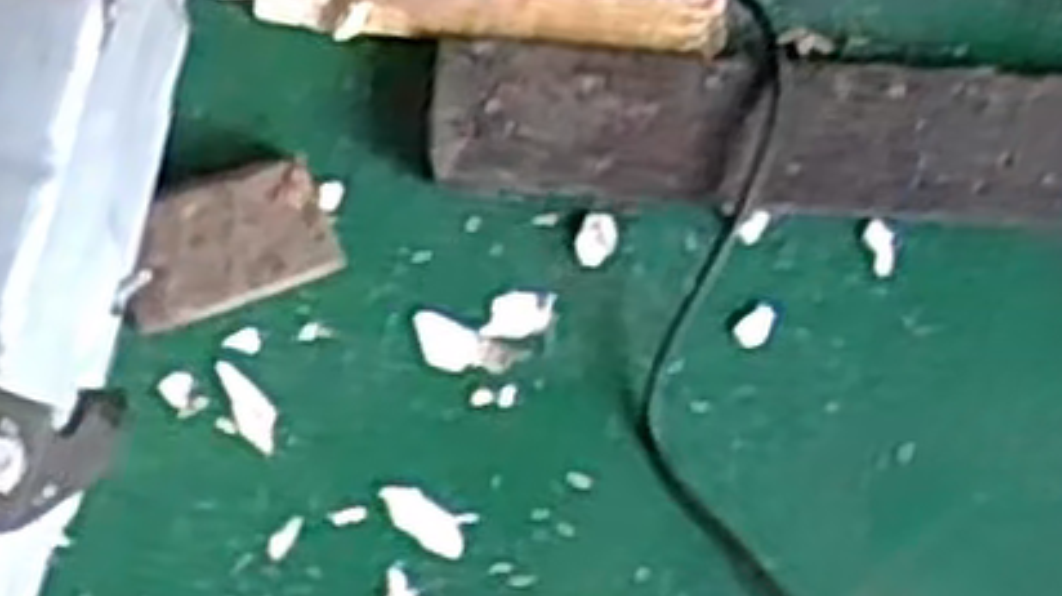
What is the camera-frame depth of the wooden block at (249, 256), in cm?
98.4
